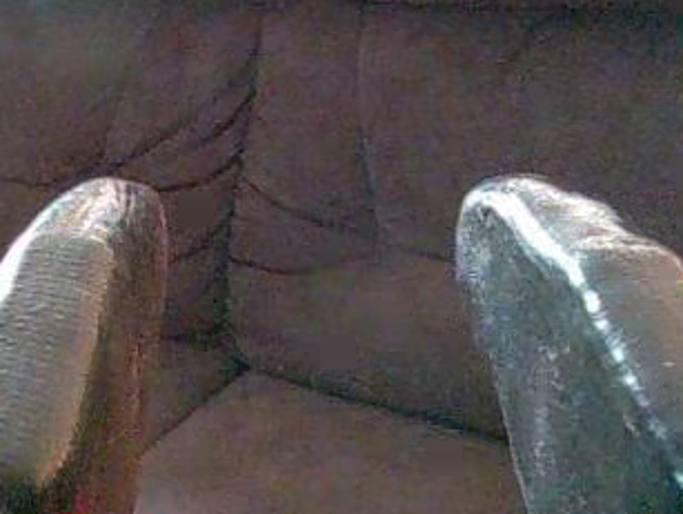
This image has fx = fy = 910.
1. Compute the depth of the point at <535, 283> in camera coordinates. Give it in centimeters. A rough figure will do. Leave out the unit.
8
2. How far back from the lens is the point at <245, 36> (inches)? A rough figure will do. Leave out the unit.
30
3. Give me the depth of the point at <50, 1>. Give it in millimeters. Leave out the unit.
830
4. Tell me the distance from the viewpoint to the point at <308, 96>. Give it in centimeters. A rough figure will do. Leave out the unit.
76
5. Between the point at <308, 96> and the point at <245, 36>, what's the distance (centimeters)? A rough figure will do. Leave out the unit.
8
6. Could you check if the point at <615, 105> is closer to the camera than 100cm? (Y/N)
Y
